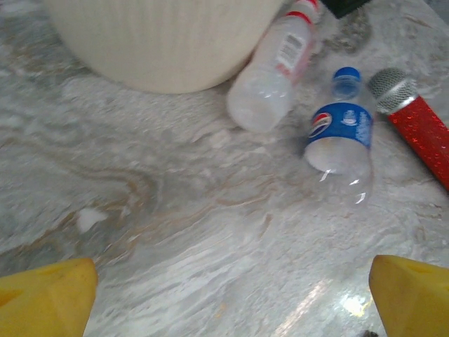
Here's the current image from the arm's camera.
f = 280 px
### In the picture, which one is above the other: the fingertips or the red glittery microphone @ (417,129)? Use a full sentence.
In the picture, the red glittery microphone @ (417,129) is above the fingertips.

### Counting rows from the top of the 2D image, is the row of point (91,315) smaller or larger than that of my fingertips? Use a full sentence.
The row number is larger for point (91,315).

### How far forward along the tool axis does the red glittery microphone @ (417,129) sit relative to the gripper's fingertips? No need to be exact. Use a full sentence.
The along-axis distance from the fingertips to the red glittery microphone @ (417,129) works out to 22 cm.

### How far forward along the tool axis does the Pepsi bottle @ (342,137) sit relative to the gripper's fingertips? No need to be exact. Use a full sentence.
The along-axis distance from the fingertips to the Pepsi bottle @ (342,137) works out to 16 cm.

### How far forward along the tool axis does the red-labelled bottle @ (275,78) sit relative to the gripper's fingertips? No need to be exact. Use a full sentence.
The along-axis distance from the fingertips to the red-labelled bottle @ (275,78) works out to 17 cm.

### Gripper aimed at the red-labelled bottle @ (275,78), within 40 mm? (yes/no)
No.

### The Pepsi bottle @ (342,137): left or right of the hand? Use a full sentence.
To grasp the Pepsi bottle @ (342,137), the jaws have to slide right.

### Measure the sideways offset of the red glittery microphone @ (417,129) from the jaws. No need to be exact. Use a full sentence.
The horizontal offset in the image from the tool tip to the red glittery microphone @ (417,129) is 20 cm to the right.

